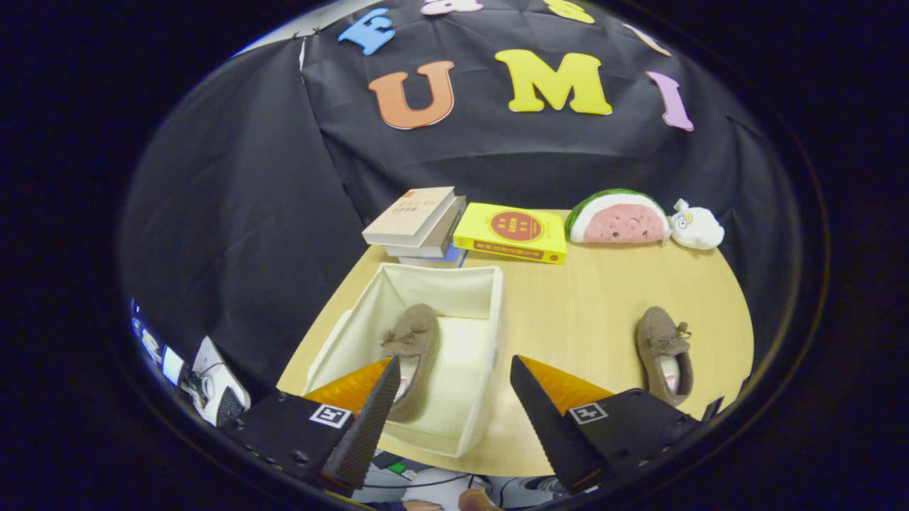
the yellow book overall length:
27 centimetres
the watermelon plush distance from viewpoint:
46 centimetres
3D dist the yellow book located at [513, 231] to the watermelon plush located at [616, 218]:
27 centimetres
